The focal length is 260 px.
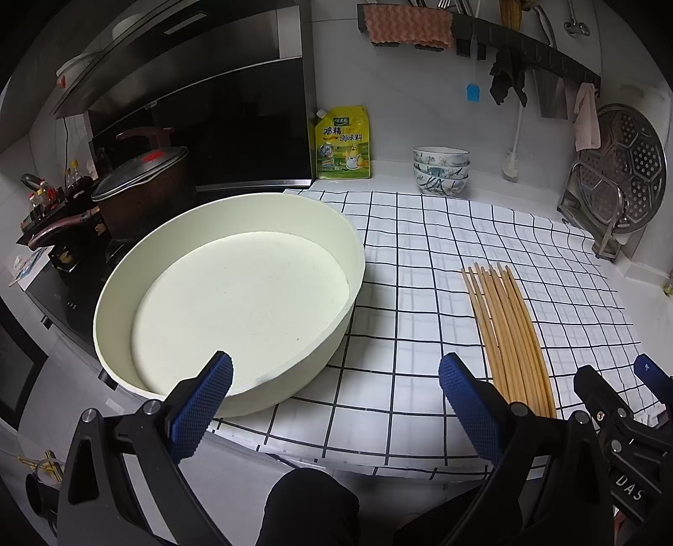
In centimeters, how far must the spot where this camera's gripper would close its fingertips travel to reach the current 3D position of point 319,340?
2.6

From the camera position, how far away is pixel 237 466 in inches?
25.66

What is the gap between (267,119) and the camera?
46.0cm

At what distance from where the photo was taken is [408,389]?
204 mm

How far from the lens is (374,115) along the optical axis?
19.28 inches

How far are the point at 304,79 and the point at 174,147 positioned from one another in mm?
280

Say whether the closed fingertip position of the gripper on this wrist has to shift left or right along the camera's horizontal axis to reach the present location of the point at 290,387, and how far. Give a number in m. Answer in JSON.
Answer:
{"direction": "left", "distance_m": 0.032}

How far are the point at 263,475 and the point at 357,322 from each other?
2.443ft

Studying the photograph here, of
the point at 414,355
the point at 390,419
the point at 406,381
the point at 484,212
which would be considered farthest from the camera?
the point at 484,212

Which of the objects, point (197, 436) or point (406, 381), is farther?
point (406, 381)

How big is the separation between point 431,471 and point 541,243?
43.7 centimetres

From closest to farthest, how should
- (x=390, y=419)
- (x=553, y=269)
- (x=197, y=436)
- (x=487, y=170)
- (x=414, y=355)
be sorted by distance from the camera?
(x=197, y=436), (x=390, y=419), (x=414, y=355), (x=553, y=269), (x=487, y=170)

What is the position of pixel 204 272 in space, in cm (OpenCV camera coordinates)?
(-16.7, -1.2, 29.6)

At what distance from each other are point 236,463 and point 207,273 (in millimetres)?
745

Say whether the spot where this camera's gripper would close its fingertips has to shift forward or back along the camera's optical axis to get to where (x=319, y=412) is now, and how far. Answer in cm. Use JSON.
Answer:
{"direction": "forward", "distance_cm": 5.8}

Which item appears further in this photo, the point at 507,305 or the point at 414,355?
the point at 507,305

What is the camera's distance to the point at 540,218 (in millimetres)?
379

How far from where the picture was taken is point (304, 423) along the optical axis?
0.597ft

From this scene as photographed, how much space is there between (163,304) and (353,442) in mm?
253

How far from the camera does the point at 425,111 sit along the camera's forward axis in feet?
1.493

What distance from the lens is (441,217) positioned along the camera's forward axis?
41.4cm

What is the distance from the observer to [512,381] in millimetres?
193

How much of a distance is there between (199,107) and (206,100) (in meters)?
0.029

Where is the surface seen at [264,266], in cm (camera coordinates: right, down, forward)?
(-8.6, -1.8, 30.0)

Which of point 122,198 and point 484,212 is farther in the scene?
point 484,212

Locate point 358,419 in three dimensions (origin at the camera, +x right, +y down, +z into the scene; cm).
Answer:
(1.8, 11.0, 18.4)

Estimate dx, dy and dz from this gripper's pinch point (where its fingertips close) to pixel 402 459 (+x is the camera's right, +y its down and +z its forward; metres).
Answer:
(0.049, 0.098, 0.023)
